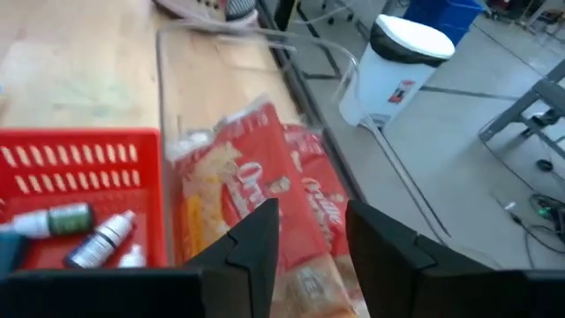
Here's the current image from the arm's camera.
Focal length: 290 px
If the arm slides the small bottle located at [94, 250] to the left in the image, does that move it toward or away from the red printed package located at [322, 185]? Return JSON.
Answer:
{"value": "away from"}
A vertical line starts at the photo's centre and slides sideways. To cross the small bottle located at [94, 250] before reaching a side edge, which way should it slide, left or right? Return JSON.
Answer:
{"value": "left"}
